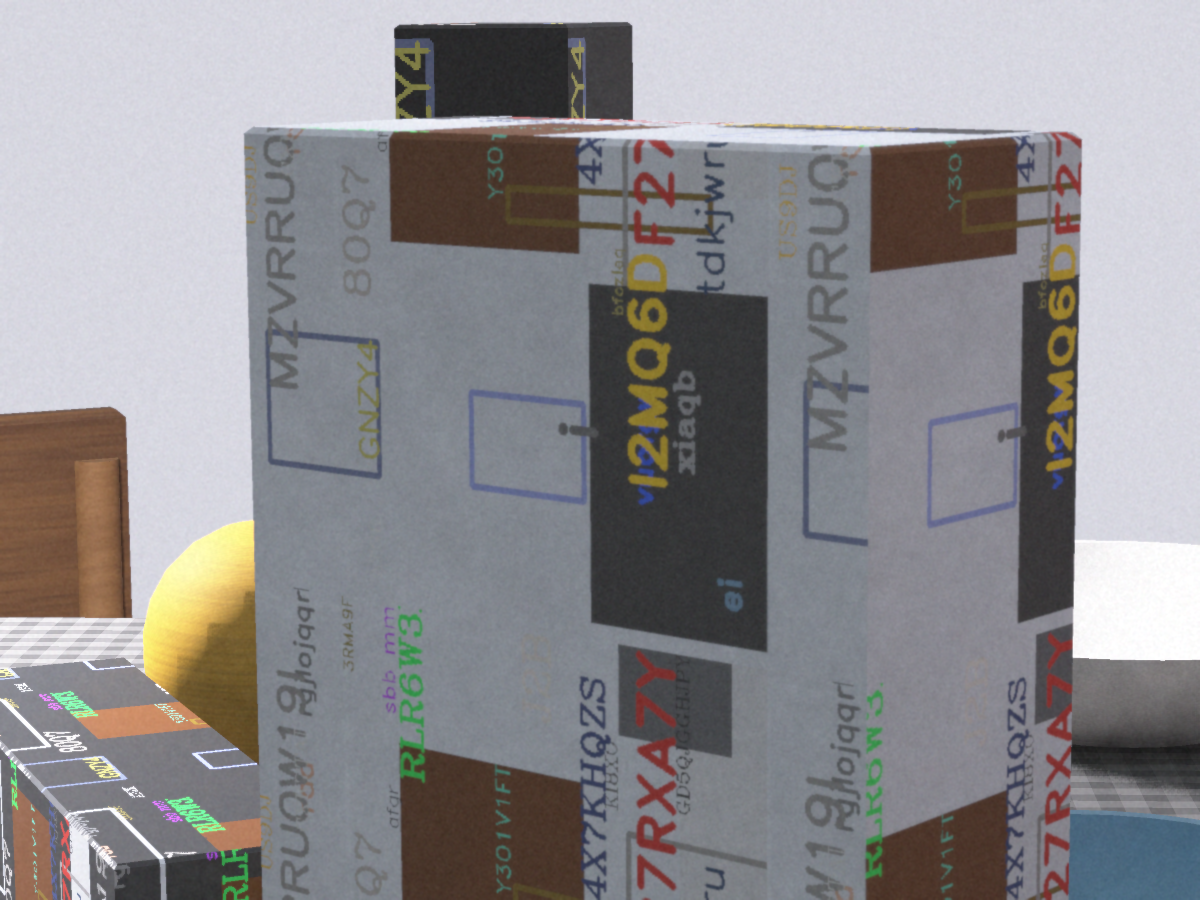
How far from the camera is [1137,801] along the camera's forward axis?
0.69 meters

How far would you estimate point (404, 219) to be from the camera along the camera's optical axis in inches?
13.22

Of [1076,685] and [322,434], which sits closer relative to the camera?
[322,434]

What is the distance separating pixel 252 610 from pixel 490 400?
368 millimetres

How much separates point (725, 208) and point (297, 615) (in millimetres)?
83

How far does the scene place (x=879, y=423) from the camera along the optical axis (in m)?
0.30

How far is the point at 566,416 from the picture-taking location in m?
0.32

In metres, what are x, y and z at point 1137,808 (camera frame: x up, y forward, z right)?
(-0.084, 0.687, 0.125)

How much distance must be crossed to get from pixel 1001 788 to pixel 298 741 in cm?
8.8

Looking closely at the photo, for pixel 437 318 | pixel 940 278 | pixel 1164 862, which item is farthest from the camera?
pixel 1164 862

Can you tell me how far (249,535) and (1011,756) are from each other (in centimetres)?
40.3

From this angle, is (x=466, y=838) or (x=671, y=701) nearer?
(x=671, y=701)

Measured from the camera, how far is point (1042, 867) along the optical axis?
332 millimetres

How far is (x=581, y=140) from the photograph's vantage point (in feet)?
1.04

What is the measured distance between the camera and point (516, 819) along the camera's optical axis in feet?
1.10

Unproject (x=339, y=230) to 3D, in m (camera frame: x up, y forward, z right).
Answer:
(0.026, 0.343, -0.030)

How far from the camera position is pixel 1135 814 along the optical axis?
562mm

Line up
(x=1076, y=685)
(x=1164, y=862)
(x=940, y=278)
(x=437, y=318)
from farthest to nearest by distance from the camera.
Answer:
(x=1076, y=685), (x=1164, y=862), (x=437, y=318), (x=940, y=278)

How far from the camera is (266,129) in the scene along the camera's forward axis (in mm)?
349

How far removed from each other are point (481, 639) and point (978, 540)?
2.33 inches

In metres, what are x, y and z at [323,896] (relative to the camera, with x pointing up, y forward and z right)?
(-0.054, 0.358, -0.034)

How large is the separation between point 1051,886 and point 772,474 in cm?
6.4
